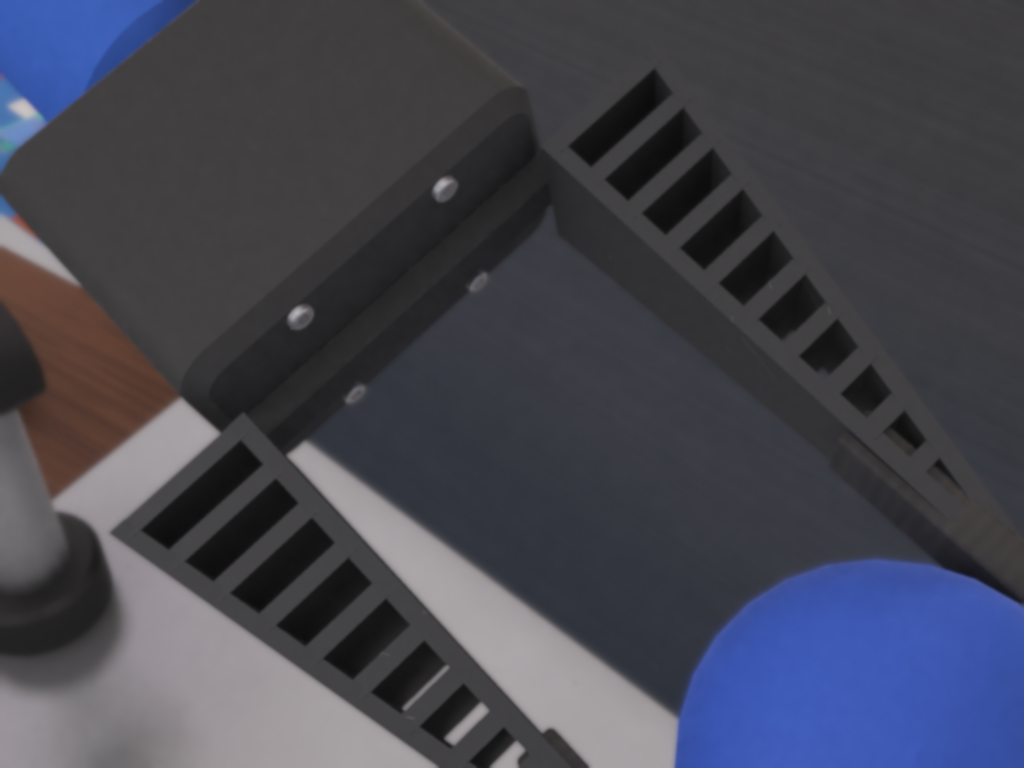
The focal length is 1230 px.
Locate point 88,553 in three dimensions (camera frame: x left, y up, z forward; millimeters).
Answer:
(221, -89, 644)

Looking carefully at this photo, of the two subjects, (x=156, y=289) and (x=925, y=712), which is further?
(x=156, y=289)

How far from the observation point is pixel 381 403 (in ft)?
3.940

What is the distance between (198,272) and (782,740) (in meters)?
0.121

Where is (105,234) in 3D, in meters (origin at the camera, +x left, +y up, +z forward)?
(0.071, 0.026, 0.216)

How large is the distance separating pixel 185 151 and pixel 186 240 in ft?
0.059

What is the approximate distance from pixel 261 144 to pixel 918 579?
132mm

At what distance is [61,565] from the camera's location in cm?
63.3

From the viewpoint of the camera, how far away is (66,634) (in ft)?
2.083

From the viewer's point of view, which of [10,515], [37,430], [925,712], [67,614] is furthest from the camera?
[37,430]

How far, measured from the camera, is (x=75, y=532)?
0.654 meters

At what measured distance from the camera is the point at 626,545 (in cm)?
103.2

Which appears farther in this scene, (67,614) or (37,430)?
(37,430)

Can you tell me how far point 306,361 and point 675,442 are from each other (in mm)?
708

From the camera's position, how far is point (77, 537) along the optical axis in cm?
65.2

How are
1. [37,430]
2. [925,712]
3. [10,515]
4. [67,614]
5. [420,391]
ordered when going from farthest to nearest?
[420,391], [37,430], [67,614], [10,515], [925,712]

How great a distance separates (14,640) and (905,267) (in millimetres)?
514

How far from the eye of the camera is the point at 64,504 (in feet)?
2.343

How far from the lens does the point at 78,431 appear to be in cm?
75.6

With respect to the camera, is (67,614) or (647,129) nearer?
(647,129)

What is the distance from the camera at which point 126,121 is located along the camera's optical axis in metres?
0.224

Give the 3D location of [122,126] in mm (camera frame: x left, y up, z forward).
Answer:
(71, 47, 224)

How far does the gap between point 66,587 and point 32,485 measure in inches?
2.57
